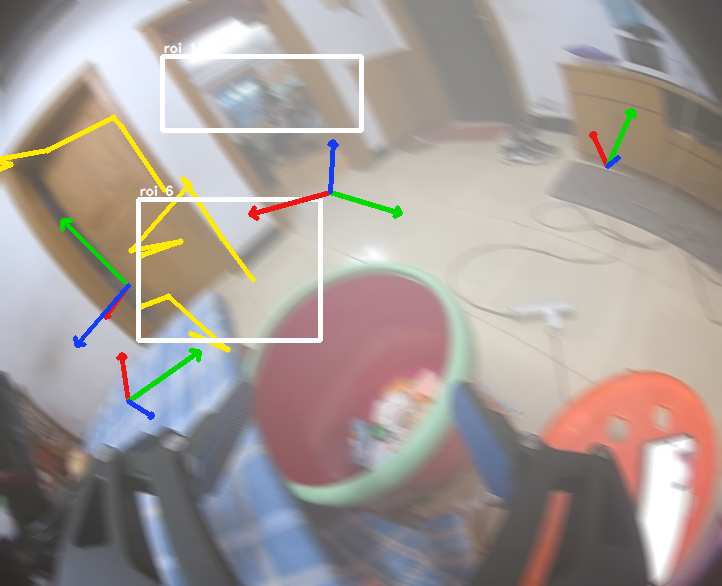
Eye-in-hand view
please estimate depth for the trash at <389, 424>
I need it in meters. 0.40m from the camera.
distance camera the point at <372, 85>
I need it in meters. The camera is 1.70m from the point at <372, 85>.
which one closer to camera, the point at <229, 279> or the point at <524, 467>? Closer: the point at <524, 467>
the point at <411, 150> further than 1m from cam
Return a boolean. true
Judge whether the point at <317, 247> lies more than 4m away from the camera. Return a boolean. false
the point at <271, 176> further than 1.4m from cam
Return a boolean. true
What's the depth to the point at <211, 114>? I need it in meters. Looks like 1.26m.
